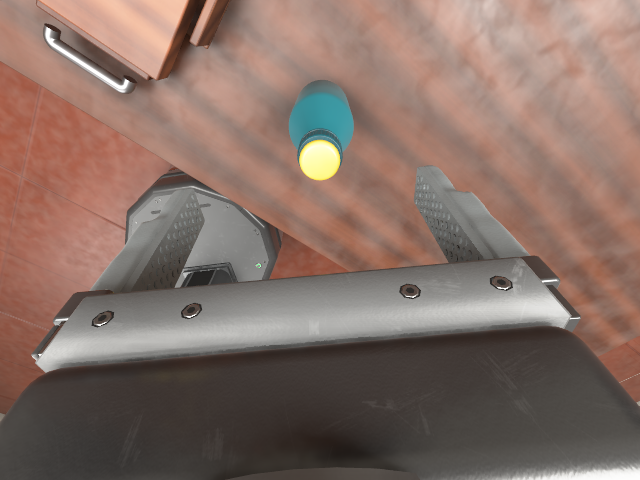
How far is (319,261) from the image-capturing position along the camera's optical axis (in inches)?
55.95

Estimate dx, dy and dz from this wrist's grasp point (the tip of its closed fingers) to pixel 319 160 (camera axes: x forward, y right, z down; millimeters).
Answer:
(35, 6, -27)

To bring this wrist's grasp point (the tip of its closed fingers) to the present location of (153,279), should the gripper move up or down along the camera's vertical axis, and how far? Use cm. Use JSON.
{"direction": "down", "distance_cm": 3.7}

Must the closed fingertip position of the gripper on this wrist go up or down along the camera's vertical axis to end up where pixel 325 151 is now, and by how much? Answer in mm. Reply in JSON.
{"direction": "up", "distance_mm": 31}

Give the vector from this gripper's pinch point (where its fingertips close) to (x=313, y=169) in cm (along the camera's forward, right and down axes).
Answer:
(3.9, 0.3, -2.2)

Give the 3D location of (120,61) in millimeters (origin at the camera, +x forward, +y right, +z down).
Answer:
(295, -187, -168)

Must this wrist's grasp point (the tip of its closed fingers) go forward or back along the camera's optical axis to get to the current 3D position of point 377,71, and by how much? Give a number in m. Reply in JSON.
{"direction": "forward", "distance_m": 0.157}

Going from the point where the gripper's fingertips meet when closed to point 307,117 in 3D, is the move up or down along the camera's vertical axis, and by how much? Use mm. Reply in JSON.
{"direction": "up", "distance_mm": 68}

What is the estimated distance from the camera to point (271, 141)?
14.16 inches

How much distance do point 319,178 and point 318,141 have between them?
2.3 centimetres

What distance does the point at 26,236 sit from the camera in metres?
1.368

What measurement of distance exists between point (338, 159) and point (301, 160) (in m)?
0.023

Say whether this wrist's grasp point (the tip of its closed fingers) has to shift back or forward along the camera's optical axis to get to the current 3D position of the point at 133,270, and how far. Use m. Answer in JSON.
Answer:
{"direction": "back", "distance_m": 0.055}

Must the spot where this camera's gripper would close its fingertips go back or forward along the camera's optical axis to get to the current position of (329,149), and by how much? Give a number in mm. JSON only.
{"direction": "forward", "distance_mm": 31}

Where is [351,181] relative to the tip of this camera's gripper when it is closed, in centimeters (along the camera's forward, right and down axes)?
(22.3, 4.5, -4.8)

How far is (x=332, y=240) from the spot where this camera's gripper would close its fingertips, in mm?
273

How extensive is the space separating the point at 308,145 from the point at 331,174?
0.023 m

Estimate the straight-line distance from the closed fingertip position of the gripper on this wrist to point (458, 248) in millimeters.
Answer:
79

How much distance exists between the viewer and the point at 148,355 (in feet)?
0.212

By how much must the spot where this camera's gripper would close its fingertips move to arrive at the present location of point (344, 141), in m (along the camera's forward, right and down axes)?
(0.082, 0.026, -0.053)
